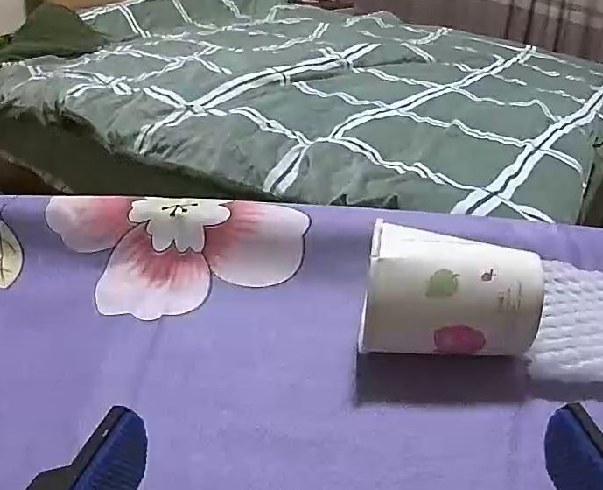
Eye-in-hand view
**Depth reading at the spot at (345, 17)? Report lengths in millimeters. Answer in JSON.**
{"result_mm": 2164}

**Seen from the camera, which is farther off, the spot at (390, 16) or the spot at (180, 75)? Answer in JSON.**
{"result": "spot at (390, 16)"}

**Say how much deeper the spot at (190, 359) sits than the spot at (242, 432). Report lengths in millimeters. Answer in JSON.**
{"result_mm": 35}

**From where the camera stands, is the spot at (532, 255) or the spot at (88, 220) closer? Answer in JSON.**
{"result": "spot at (532, 255)"}

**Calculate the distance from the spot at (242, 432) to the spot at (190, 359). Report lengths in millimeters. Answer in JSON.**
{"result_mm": 52}

